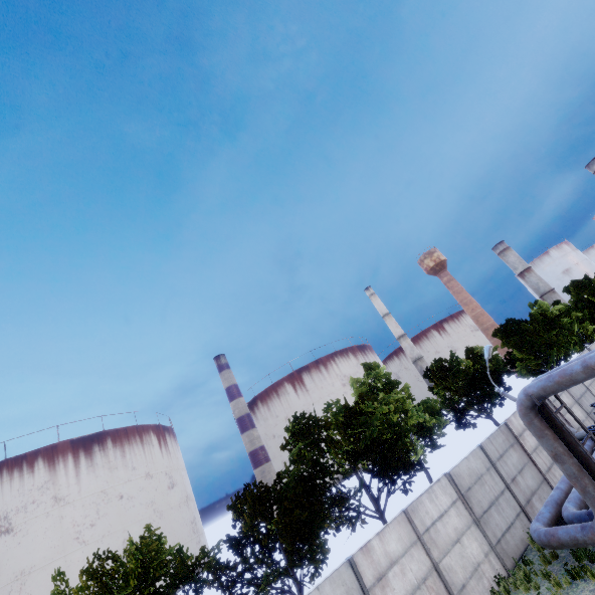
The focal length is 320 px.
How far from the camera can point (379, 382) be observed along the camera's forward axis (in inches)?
914

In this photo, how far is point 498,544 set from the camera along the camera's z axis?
41.5ft

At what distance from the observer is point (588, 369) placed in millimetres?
9229

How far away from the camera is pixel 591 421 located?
68.1ft

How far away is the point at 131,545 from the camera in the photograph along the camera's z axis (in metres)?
12.8

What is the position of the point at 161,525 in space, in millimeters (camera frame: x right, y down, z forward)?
(-25906, 43561, 61907)

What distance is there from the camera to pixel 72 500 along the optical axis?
55128 millimetres

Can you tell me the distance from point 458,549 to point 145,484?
6931 cm

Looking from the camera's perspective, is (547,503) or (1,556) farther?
(1,556)

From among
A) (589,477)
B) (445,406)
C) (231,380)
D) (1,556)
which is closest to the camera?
(589,477)

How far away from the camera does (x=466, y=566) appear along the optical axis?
11639 mm

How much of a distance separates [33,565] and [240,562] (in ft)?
193

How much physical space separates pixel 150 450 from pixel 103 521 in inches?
592

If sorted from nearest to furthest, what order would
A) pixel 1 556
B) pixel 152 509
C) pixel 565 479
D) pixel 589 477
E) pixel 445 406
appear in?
pixel 589 477, pixel 565 479, pixel 445 406, pixel 1 556, pixel 152 509

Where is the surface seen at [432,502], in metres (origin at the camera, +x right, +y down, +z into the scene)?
(5.29, 8.05, 12.65)

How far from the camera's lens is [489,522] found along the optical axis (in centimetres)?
1307

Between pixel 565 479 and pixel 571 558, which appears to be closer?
pixel 571 558

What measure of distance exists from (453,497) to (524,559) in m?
2.88

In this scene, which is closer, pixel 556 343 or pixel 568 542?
pixel 568 542

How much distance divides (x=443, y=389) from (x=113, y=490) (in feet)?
206

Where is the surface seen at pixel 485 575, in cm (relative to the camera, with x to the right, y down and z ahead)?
(682, 1010, 1172)

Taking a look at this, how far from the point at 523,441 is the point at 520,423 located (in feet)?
3.60

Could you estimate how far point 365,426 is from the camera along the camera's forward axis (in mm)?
14496
